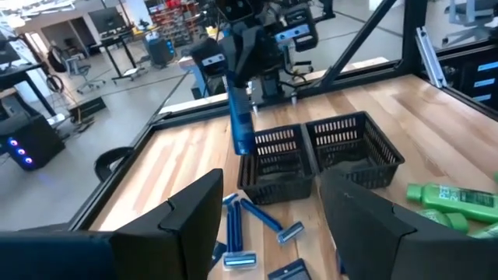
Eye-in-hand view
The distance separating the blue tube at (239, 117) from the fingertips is 20 cm.
